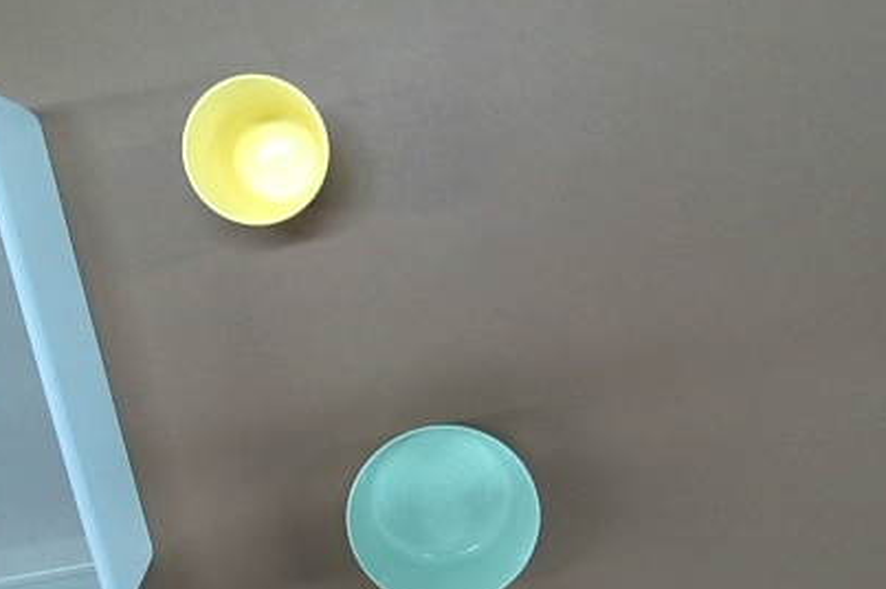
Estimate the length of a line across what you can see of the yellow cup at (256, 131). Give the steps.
True size ~ 8.5 cm
Edge pixels: (256, 75), (256, 225)
Apparent size = 225 - 75 = 150 px
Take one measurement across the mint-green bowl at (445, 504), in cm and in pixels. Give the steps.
True size ~ 12.4 cm
Edge pixels: (348, 516), (539, 516)
Apparent size = 539 - 348 = 191 px
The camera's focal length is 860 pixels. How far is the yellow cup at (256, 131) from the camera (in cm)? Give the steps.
Depth = focal length * true size / apparent size = 860 * 8.5 / 150 = 48.7 cm
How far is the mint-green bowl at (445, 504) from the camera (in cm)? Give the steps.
Depth = focal length * true size / apparent size = 860 * 12.4 / 191 = 55.8 cm
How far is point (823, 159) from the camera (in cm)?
52.6
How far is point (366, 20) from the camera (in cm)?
51.0
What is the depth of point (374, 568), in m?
0.550
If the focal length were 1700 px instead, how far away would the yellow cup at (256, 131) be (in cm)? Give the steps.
Depth = focal length * true size / apparent size = 1700 * 8.5 / 150 = 96.3 cm
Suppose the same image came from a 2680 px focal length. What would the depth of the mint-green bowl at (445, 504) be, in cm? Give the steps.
Depth = focal length * true size / apparent size = 2680 * 12.4 / 191 = 174.0 cm
